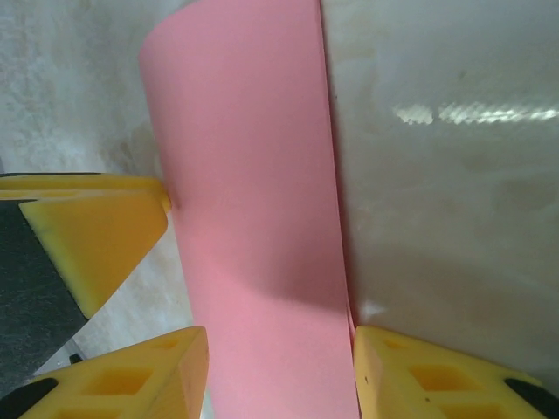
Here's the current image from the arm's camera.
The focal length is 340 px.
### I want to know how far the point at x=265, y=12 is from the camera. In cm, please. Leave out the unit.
8.7

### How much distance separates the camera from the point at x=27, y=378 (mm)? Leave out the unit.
85

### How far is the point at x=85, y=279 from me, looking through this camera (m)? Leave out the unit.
0.088

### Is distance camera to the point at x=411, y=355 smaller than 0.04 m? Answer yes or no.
No

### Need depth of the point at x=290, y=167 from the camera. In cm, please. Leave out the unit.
9.5

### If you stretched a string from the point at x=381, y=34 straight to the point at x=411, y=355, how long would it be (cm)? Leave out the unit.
6.7

